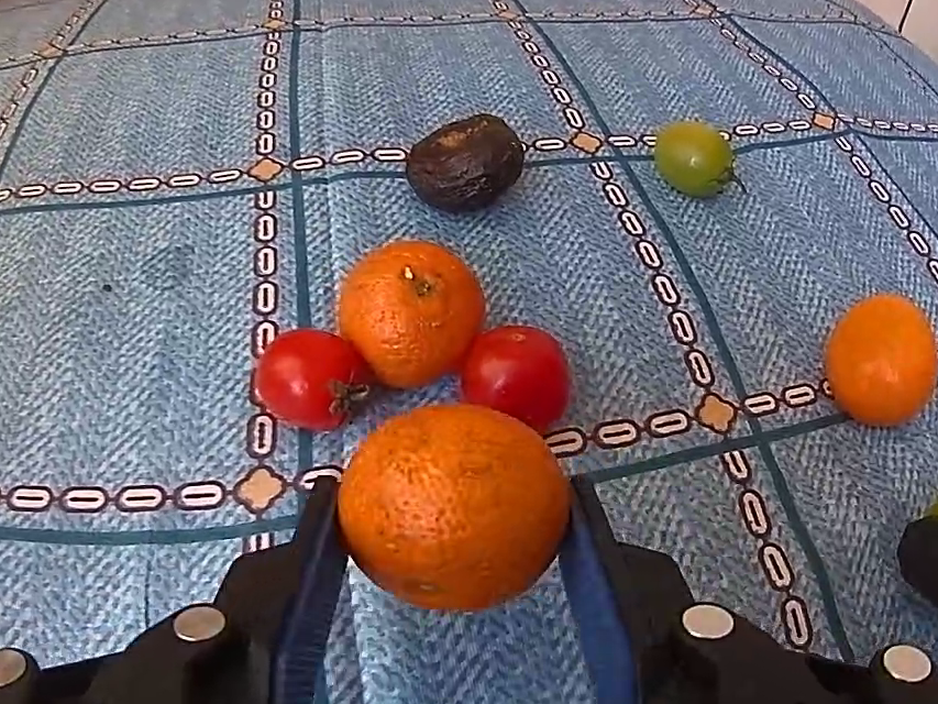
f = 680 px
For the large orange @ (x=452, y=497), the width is 1.4 inches.
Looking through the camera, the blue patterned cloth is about 8.6 inches away.
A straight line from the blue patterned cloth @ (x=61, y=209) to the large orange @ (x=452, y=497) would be 7.8 inches long.
